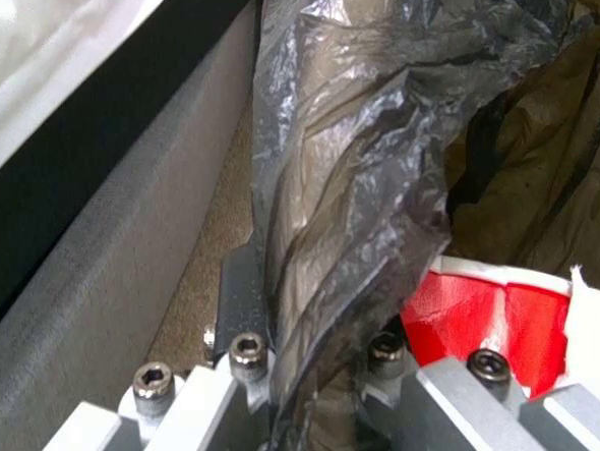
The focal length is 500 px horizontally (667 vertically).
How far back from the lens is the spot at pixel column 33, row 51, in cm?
28
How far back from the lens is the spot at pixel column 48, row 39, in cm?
29
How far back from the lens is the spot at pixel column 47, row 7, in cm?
29
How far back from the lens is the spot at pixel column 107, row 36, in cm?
34
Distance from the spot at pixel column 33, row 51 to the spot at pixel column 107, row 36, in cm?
6
